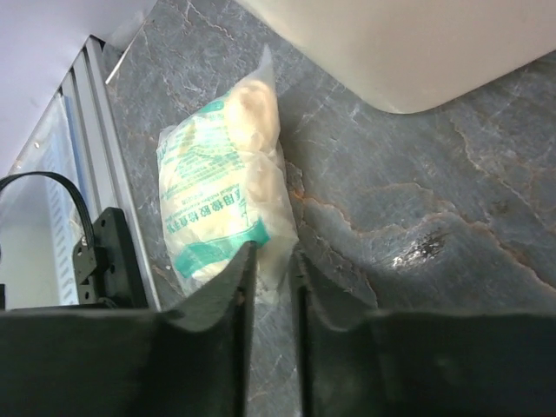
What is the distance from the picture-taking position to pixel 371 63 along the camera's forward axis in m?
0.10

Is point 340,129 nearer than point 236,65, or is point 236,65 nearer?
point 340,129

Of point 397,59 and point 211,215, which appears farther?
point 211,215

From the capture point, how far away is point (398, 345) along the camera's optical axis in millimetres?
38

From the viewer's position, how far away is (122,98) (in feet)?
0.96

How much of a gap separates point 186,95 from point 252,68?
0.06m

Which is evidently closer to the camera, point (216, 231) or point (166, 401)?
point (166, 401)

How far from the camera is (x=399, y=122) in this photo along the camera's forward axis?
14.0cm

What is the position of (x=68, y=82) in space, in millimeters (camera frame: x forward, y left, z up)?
(376, 233, 142)

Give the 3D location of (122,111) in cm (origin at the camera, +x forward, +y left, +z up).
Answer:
(29.0, 13.2, 8.4)

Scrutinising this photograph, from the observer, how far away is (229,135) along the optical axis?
15.2 centimetres

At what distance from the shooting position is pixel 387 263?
5.32 inches

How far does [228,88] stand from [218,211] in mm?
97

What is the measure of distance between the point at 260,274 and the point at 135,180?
161 mm

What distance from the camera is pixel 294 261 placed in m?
0.13

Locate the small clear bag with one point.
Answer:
(224,200)

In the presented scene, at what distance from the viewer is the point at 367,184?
0.477 ft

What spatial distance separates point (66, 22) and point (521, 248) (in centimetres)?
42.4
